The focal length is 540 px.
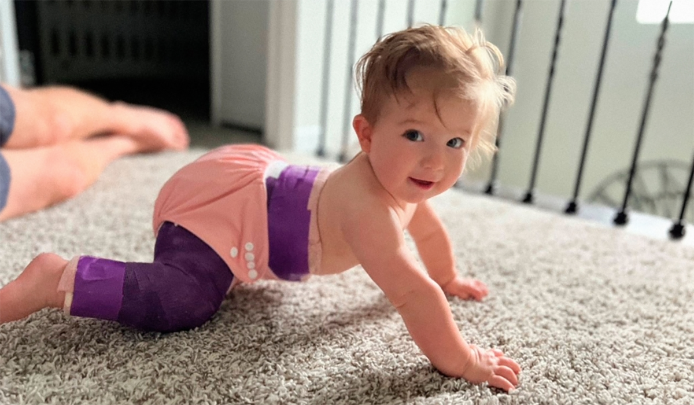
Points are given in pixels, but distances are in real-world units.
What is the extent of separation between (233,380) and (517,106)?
7.38 ft

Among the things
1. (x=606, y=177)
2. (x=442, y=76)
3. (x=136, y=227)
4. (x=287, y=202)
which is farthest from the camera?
(x=606, y=177)

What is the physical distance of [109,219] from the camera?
1.05 meters

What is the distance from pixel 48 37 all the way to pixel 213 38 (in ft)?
2.07

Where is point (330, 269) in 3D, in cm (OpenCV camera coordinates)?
(-2, 9, 72)

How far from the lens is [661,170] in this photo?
217cm

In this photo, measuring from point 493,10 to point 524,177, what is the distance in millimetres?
788

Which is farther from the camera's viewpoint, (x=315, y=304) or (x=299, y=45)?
(x=299, y=45)

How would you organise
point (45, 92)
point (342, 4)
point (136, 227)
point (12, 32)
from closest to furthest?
point (136, 227), point (45, 92), point (12, 32), point (342, 4)

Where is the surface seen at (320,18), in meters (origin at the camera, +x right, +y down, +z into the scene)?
(-0.09, -0.62, 1.82)

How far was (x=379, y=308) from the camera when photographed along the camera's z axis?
2.52 ft

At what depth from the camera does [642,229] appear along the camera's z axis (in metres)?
1.23

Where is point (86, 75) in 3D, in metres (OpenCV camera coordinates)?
(-1.10, -0.54, 2.27)

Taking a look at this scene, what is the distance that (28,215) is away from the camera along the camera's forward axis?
103cm

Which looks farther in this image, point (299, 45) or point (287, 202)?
point (299, 45)

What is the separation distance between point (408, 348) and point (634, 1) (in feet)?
6.75

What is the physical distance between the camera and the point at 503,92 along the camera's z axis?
618 millimetres

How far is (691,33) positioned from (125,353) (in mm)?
2216

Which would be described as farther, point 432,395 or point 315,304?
point 315,304

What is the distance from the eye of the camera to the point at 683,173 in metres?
2.11

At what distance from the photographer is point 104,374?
1.87 ft

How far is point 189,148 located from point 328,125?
20.2 inches

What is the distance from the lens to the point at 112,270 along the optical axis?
0.62 m
